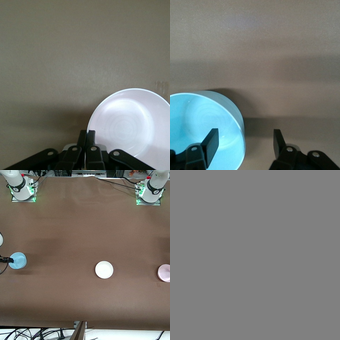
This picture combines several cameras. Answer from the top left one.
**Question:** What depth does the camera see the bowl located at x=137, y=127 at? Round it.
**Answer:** about 20 cm

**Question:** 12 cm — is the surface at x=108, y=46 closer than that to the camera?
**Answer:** no

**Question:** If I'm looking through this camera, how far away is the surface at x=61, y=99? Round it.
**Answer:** about 21 cm

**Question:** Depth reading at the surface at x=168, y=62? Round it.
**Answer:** about 20 cm

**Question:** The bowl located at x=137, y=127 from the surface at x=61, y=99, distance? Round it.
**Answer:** about 12 cm

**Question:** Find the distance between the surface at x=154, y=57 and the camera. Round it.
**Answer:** about 21 cm

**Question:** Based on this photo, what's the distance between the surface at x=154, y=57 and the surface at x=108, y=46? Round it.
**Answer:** about 7 cm

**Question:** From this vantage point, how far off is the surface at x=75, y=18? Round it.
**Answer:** about 21 cm

